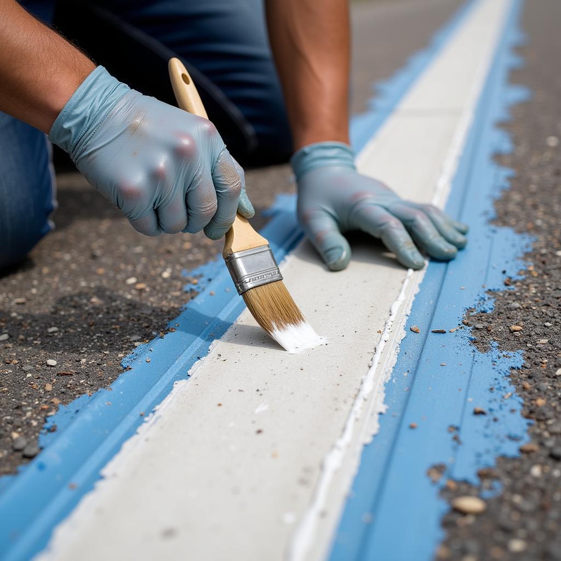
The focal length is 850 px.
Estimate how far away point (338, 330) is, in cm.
57.4
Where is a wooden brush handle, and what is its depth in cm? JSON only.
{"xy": [196, 107], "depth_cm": 57.3}
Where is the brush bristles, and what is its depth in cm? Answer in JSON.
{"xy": [281, 318], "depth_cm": 55.7}
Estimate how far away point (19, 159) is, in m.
0.696
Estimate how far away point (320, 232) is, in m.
0.669
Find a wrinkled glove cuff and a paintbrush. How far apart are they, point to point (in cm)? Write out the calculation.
Wrinkled glove cuff: pixel (86, 111), depth ≈ 54.0 cm
Paintbrush: pixel (253, 256), depth ≈ 56.0 cm
Difference in the image plane ≈ 13.9 cm
Depth difference = 56.0 - 54.0 = 2.0 cm
Total distance = √(difference in the image plane² + depth difference²) = √(13.9² + 2.0²) = 14.0 cm
